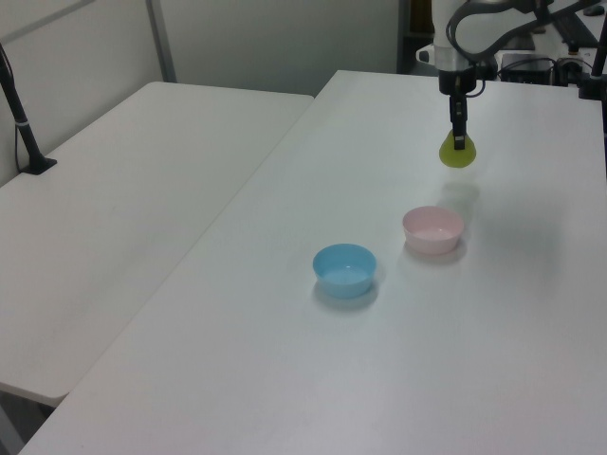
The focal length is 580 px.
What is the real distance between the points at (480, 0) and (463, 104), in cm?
23.3
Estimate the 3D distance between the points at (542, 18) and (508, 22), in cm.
5.2
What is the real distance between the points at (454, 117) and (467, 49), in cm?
18.5
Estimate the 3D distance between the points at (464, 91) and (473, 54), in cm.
16.3
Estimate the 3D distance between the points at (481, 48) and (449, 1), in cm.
13.8
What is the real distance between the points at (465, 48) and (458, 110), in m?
0.185
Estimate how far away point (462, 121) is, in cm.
116.9
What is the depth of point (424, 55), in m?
1.185
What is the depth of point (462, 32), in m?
0.987
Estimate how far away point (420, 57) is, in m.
1.197
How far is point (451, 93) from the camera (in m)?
1.168
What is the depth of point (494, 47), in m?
0.981
